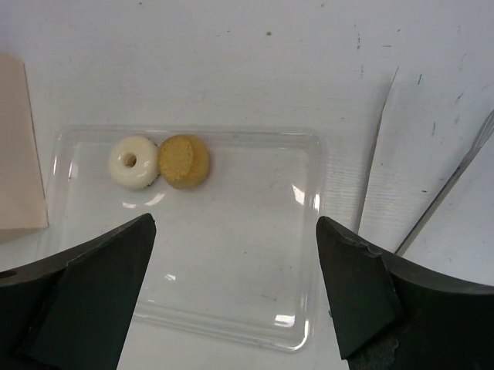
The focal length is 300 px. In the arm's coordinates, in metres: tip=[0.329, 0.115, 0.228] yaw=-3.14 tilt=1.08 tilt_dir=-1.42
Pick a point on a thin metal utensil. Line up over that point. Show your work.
Thin metal utensil: pixel (479, 138)
Going straight down, the gripper lands at: (288, 234)
Offset right in the image ≈ 0.202 m
Offset up in the image ≈ 0.101 m
Image right, in the arm's axes = (cos(yaw), sin(yaw)) = (cos(-3.14), sin(-3.14)) = (-1.000, -0.002)
Image up, in the arm's axes = (-sin(yaw), cos(yaw)) = (0.002, -1.000)
Move = offset right × image right + offset up × image up = 0.202 × (-1.000, -0.002) + 0.101 × (0.002, -1.000) = (-0.202, -0.101) m
Target = tip + move = (0.329, 0.115) + (-0.202, -0.101) = (0.127, 0.014) m
Length of the move = √((-0.202)² + (-0.101)²) = 0.226 m
Lined up to begin with (within 0.02 m)? 0.226 ≥ 0.02, so no
